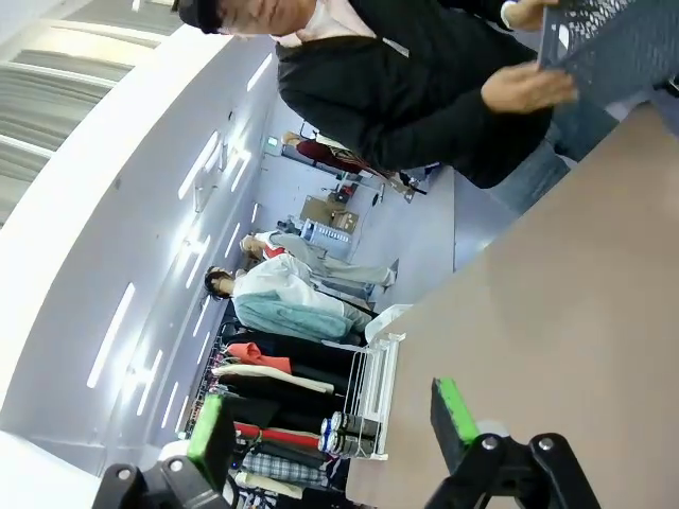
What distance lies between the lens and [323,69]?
720 millimetres

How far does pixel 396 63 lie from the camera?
27.44 inches

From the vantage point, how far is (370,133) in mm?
760

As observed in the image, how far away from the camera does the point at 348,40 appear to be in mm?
693

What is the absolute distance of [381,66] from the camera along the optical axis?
701mm

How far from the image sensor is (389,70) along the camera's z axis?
2.304 ft
